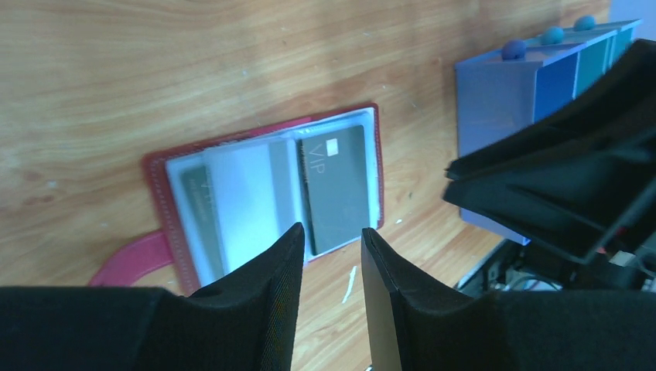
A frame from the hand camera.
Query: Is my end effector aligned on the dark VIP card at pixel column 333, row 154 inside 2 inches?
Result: Yep
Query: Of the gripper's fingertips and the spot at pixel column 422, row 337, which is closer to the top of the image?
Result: The gripper's fingertips
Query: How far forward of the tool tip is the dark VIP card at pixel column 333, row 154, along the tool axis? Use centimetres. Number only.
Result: 8.1
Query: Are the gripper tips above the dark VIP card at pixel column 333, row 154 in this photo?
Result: Nope
